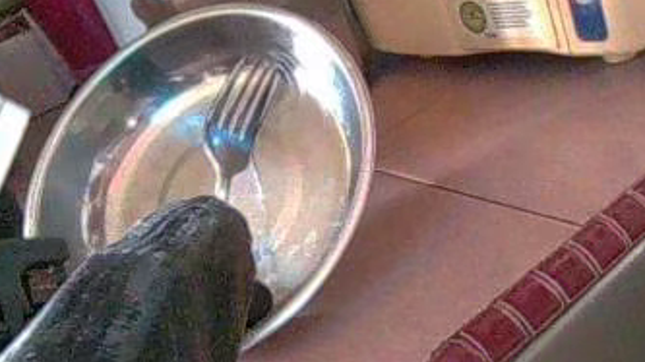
Does the fork located at <250, 88> measure less than 35 mm from side to side? Answer yes or no. -> yes
Give the true size of the fork located at <250, 88> along its longest axis. (Unit: millimeters) -> 54 mm
Guess how far the bowl located at <126, 151> is from the lens. (Unit: millimeters) -> 360 mm
